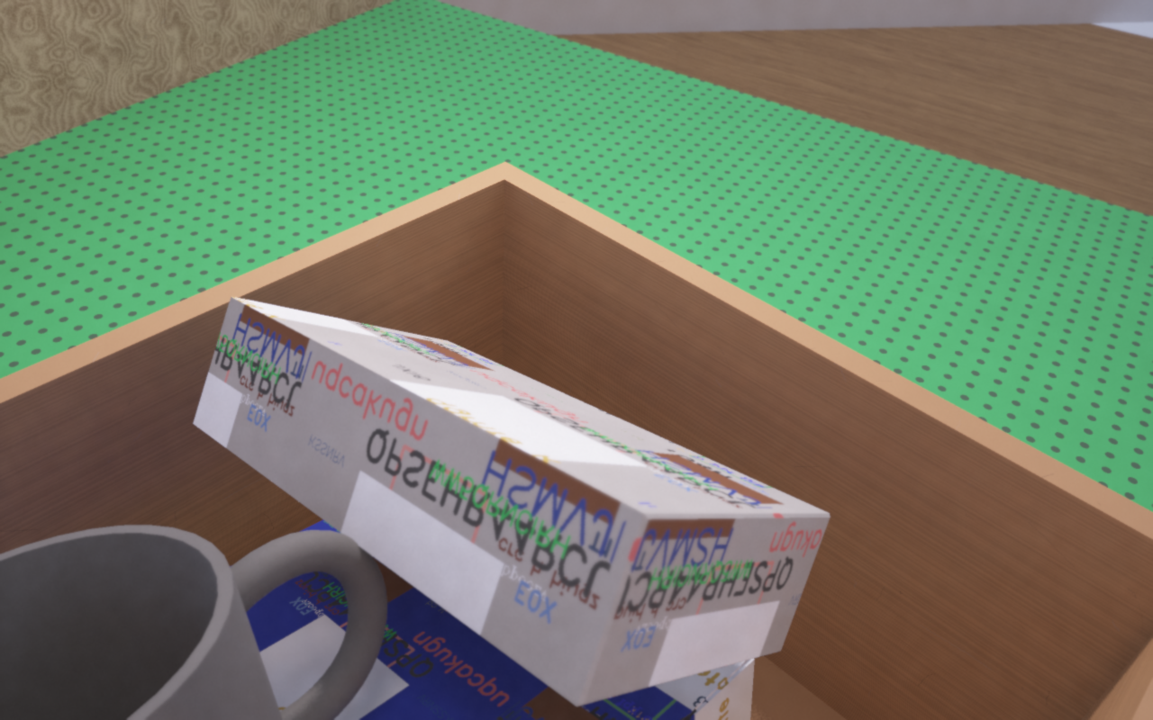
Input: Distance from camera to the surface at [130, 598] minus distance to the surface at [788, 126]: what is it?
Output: -61.5 cm
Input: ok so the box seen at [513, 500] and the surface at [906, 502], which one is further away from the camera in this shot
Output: the surface at [906, 502]
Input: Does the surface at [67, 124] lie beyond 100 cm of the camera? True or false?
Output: false
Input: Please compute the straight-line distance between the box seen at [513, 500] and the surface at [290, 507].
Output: 22.2 cm
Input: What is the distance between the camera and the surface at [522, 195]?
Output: 38.3 cm
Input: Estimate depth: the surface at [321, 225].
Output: 65.9 cm
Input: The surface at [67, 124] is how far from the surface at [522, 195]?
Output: 54.2 cm
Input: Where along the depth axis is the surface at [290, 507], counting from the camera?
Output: 38.8 cm
